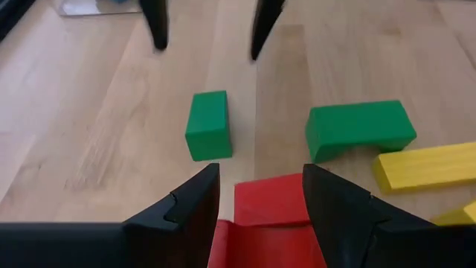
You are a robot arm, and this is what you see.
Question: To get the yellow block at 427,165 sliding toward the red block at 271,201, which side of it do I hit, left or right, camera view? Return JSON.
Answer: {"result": "right"}

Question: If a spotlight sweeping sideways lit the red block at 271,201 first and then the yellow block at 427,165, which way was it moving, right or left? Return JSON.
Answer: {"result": "right"}

